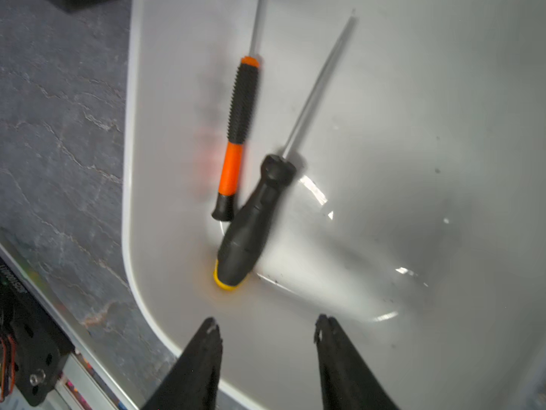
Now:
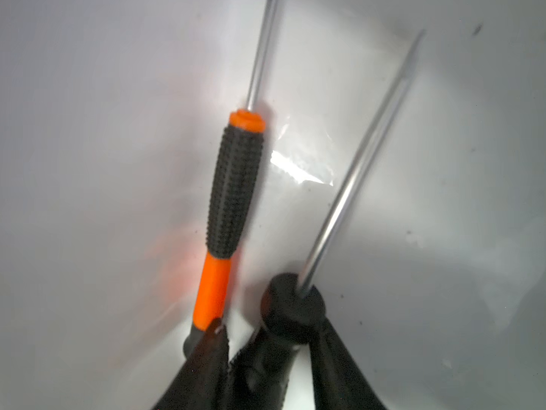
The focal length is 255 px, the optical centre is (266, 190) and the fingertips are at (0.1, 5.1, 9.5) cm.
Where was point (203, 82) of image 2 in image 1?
[225, 44]
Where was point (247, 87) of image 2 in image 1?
[249, 44]
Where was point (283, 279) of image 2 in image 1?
[268, 155]
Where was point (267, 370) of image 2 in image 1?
[262, 205]
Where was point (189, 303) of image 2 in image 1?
[215, 184]
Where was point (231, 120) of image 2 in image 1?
[241, 62]
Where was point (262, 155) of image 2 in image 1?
[256, 82]
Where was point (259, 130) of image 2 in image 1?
[256, 68]
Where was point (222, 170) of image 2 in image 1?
[238, 90]
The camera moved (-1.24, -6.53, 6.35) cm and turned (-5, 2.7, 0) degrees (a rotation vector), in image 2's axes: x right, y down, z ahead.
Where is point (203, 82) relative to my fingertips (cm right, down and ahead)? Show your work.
Match in image 1: (225, 44)
Lens distortion: small, but non-square pixels can throw off triangulation
Depth ~ 8.2 cm
Right of the camera ~ -2.0 cm
Down from the camera ~ -3.2 cm
From the fingertips = (right, down, depth) - fingertips = (-2.0, -3.2, 8.2) - (0.1, 5.1, 9.5) = (-2.1, -8.3, -1.3) cm
Would closing now pinch that exact spot? no
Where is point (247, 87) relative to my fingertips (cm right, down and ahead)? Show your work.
Match in image 1: (249, 44)
Lens distortion: small, but non-square pixels can throw off triangulation
Depth ~ 8.5 cm
Right of the camera ~ -0.6 cm
Down from the camera ~ -3.2 cm
From the fingertips = (right, down, depth) - fingertips = (-0.6, -3.2, 8.5) - (0.1, 5.1, 9.5) = (-0.7, -8.3, -1.0) cm
Would closing now pinch that exact spot? no
